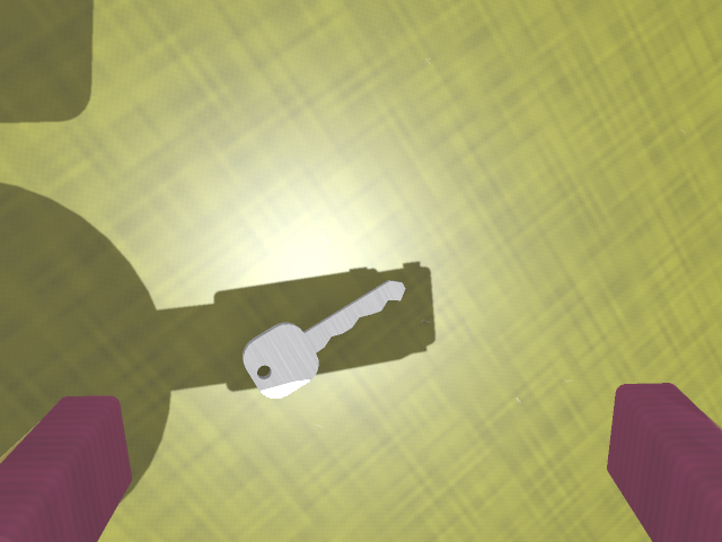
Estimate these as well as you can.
In the tool frame, what's the up-or-down component of the offset to the surface at (404,500) from the tool axis? (in mm) Answer: down 65
From the end effector's own viewpoint, up or down to point at the surface at (178,497)? Answer: down
what sideways move puts the gripper in line with the key? (in mm) Answer: left 18
